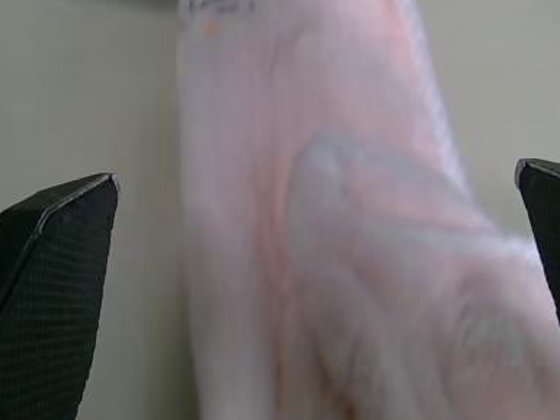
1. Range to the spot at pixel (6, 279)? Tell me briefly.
Looks like 6.3cm.
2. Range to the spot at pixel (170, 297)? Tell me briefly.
Looks like 15.3cm.
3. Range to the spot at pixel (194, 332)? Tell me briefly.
Looks like 14.9cm.
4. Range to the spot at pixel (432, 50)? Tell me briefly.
Looks like 26.8cm.
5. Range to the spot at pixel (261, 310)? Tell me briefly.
Looks like 15.3cm.
